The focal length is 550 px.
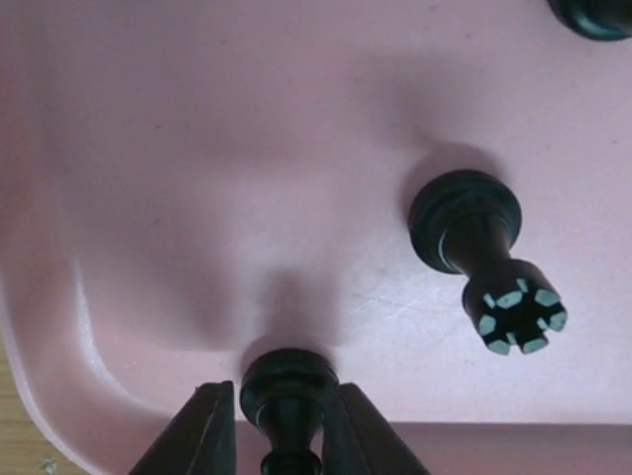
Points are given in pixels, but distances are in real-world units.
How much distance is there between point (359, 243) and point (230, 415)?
0.118 feet

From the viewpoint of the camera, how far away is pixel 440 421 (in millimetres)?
119

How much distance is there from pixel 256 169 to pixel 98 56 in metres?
0.028

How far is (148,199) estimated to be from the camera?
0.087 metres

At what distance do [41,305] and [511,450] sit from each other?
0.099 m

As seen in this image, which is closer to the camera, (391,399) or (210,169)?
(210,169)

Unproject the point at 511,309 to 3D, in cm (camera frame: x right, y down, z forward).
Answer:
(2.4, 0.9, 6.9)

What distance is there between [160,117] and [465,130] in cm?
4.6

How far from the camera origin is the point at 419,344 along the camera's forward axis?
10.7 centimetres

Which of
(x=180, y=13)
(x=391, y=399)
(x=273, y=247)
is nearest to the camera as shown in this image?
(x=180, y=13)

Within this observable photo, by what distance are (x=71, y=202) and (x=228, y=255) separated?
0.027m

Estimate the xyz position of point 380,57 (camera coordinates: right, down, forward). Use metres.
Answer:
(0.009, -0.026, 0.078)

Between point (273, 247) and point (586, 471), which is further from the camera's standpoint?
point (586, 471)

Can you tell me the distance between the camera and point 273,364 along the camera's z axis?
0.103 metres

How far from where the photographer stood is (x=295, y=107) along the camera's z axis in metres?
0.081

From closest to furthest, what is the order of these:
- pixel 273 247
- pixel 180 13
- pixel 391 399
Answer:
1. pixel 180 13
2. pixel 273 247
3. pixel 391 399

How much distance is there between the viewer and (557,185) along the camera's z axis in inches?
3.58

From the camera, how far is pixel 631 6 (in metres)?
0.065

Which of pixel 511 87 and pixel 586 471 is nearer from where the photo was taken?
pixel 511 87

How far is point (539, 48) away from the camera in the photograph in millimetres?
79

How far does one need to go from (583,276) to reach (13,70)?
3.92 inches

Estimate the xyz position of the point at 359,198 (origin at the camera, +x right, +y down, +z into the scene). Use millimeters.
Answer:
(7, -6, 89)

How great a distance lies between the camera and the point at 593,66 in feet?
0.266
